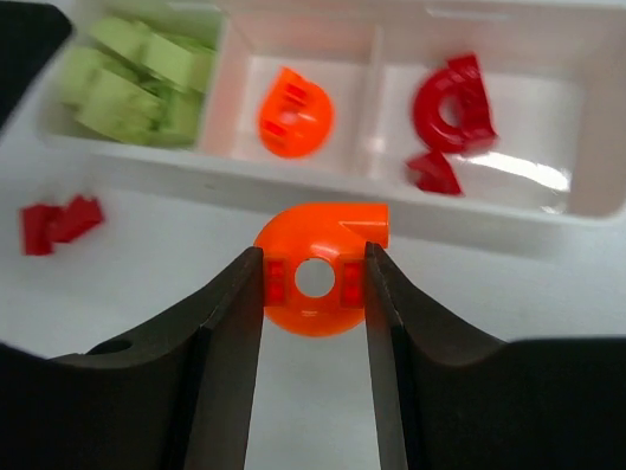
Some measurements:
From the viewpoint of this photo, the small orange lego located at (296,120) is 26.0 centimeters away.
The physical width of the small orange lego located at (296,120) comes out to 4.0 centimeters.
